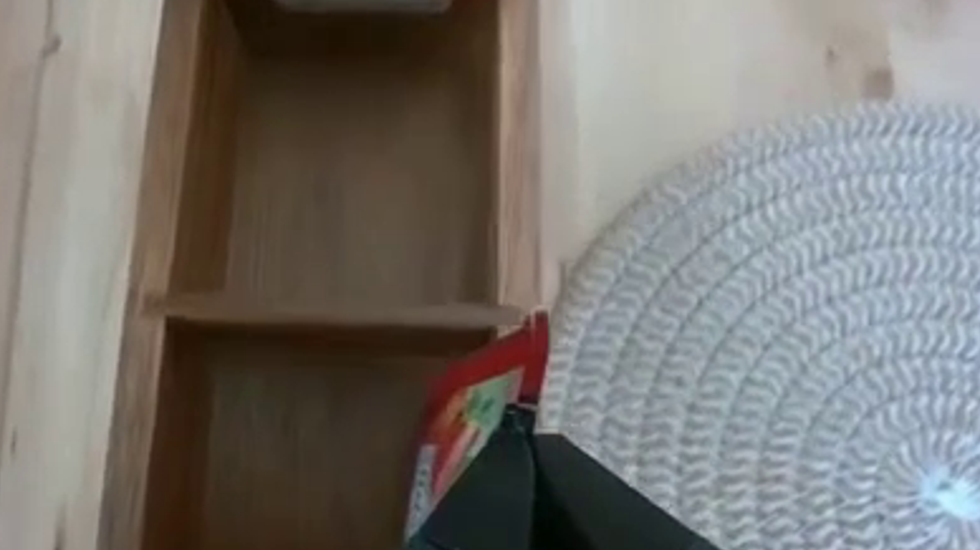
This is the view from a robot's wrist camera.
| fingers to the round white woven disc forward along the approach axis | 85 mm |
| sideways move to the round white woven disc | Right: 99 mm |
